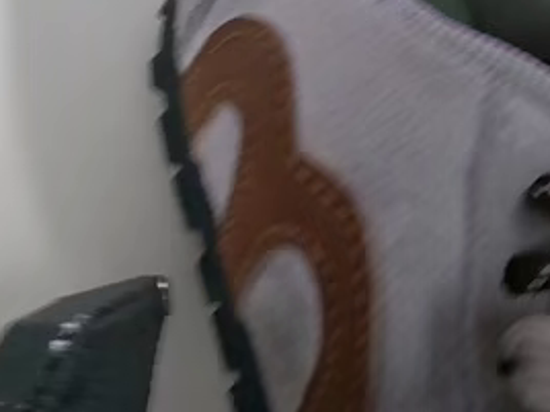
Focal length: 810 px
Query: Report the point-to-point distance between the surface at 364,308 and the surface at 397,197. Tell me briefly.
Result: About 0.6 inches apart.
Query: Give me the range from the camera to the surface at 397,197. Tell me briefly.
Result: 3.9 inches from the camera.
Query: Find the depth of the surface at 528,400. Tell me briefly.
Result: Roughly 3.4 inches from the viewpoint.
